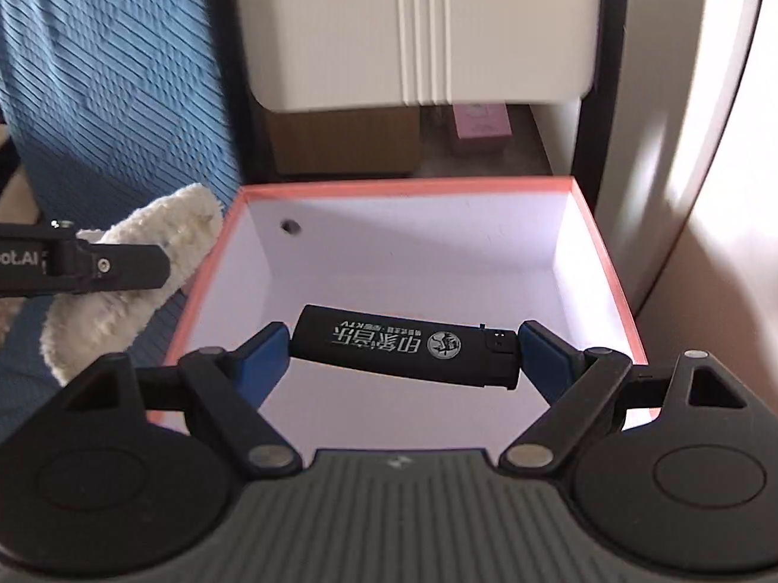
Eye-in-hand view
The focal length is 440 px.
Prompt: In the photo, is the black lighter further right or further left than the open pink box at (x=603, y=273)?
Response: left

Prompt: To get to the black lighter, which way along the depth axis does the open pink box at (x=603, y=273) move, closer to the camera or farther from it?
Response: closer

